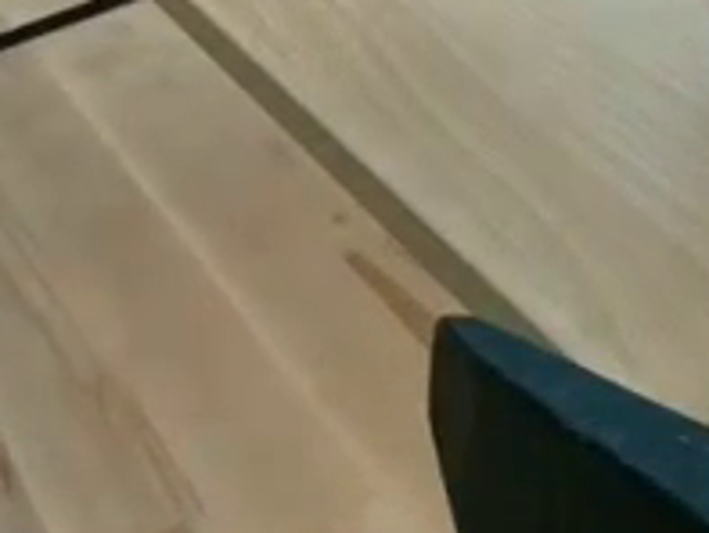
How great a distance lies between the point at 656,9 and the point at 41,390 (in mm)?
222

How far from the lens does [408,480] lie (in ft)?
1.18

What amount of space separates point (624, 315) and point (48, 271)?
259 millimetres

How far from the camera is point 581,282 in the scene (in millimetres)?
213

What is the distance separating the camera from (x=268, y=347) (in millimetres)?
394

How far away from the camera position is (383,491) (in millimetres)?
357

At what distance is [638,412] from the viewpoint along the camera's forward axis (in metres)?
0.09

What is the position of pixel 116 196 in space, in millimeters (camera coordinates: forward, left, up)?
(448, 92, 27)

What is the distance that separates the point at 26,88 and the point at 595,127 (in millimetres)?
320

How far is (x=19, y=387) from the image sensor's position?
14.94 inches

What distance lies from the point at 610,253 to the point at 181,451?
0.606ft

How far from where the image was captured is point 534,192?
8.99 inches

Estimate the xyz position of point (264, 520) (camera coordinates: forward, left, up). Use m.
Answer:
(0.349, 0.028, -0.073)

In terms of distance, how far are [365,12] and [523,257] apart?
0.274 feet

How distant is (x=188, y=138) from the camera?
471 mm

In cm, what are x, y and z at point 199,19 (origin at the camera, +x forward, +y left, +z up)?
(27.6, 3.7, 5.9)

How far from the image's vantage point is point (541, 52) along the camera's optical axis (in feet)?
0.85

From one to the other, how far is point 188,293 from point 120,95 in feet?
0.41
